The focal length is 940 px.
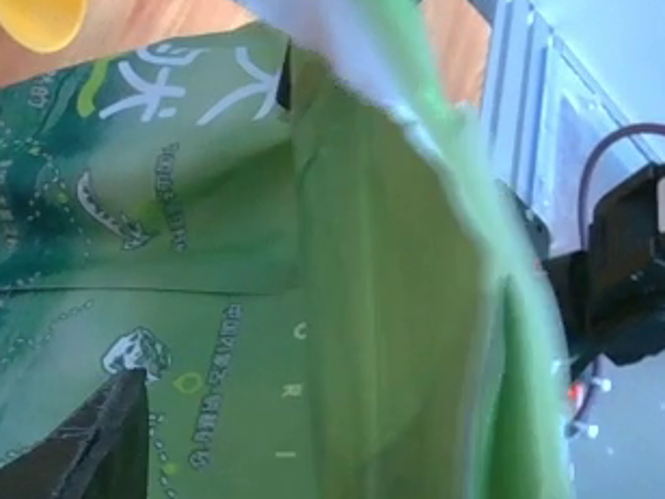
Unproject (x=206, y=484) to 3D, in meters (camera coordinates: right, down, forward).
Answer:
(-0.024, 0.044, 0.173)

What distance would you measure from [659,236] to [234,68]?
339mm

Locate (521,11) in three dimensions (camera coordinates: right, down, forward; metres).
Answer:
(0.152, -0.193, 0.781)

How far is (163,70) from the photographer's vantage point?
236mm

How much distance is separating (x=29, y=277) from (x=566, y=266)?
0.414 meters

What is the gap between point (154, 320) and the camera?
0.638ft

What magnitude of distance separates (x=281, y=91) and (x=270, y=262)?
0.044 m

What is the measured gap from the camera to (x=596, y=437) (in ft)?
2.185

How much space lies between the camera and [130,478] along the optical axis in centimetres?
11.9

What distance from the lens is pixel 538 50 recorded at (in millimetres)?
787

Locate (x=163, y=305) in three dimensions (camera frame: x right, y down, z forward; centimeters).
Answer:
(-3.6, 1.2, 19.6)

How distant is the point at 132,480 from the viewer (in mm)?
122

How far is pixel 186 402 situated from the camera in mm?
182

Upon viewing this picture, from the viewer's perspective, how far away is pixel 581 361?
0.567 metres

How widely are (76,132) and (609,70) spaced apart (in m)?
0.703

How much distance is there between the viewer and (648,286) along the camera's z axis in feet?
1.676

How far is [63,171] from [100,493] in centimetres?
13.5
